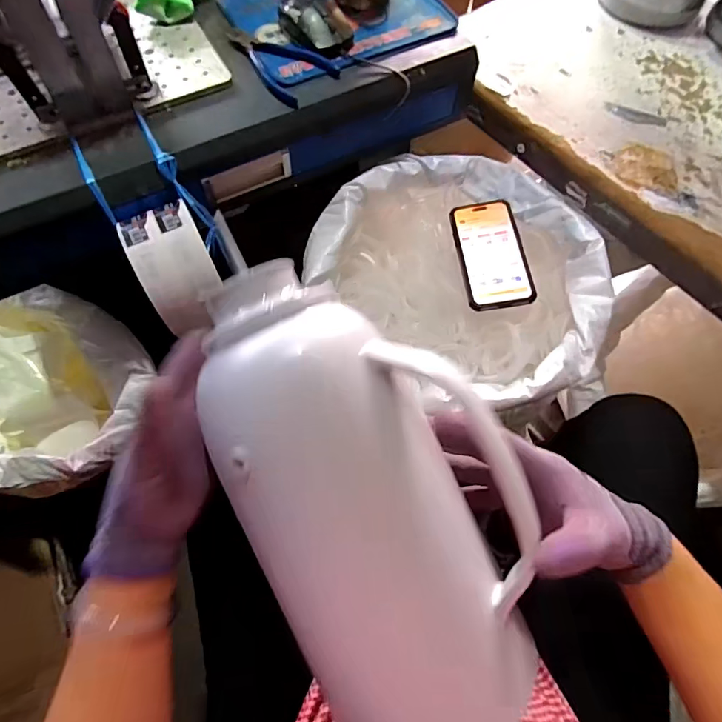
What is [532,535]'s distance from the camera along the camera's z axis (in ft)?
0.954

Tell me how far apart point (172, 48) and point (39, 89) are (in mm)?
168

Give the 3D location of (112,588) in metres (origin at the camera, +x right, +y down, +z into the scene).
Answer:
(-0.168, 0.152, 0.312)

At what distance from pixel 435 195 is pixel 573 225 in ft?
0.631

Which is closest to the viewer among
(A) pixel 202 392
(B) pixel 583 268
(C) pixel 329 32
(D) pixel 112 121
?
(A) pixel 202 392

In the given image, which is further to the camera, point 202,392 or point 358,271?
point 358,271

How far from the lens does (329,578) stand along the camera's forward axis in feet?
0.928

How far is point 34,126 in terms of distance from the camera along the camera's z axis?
46.1 centimetres

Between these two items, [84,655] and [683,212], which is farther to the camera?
[683,212]

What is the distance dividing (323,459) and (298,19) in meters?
0.519

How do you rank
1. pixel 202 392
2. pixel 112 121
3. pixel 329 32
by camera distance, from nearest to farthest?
pixel 202 392 < pixel 112 121 < pixel 329 32

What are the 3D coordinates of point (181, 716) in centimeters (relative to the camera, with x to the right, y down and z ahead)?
(-23.7, 46.7, 62.4)

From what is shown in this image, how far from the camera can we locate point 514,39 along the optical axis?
0.669 meters

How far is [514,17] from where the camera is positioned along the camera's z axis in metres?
0.689

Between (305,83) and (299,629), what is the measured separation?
0.534 m

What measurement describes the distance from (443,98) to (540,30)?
0.821 ft

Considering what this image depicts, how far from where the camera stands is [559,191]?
0.612 metres

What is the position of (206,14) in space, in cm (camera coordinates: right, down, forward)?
(-19.7, -44.3, 55.8)

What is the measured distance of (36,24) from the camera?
387 millimetres

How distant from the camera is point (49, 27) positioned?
395 mm

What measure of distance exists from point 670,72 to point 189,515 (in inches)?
32.80

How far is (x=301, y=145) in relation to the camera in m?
0.559
